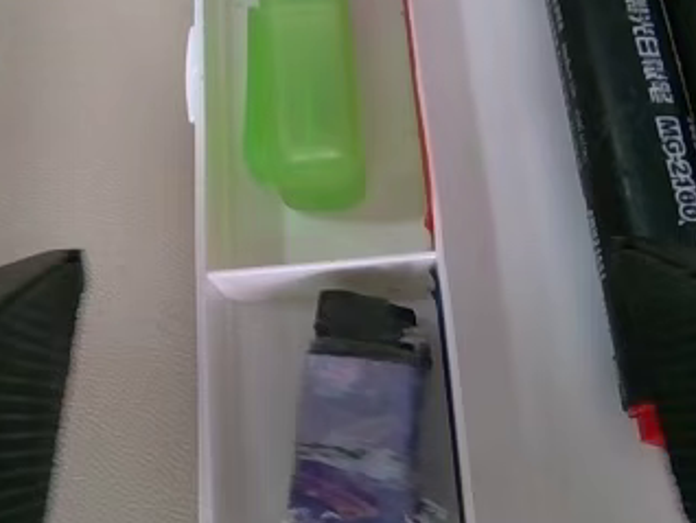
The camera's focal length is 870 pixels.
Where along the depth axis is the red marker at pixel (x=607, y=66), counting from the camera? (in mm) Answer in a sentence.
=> The range from the camera to the red marker at pixel (x=607, y=66) is 144 millimetres.
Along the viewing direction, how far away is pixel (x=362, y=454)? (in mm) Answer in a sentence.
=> Pixel (x=362, y=454) appears at a camera distance of 126 millimetres.
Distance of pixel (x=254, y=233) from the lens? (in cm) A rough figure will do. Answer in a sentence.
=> Pixel (x=254, y=233) is at a depth of 15 centimetres.
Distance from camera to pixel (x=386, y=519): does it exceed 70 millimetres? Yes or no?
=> Yes.
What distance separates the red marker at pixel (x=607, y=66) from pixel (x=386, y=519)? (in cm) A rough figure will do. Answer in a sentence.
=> distance from the red marker at pixel (x=607, y=66) to pixel (x=386, y=519) is roughly 8 centimetres
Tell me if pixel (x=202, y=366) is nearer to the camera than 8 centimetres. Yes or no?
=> No.
